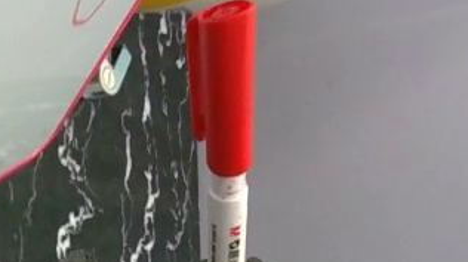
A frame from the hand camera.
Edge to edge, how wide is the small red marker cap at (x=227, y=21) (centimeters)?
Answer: About 1.1 centimeters, judging by the image.
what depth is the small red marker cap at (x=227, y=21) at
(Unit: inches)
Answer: Estimated at 5.1 inches.
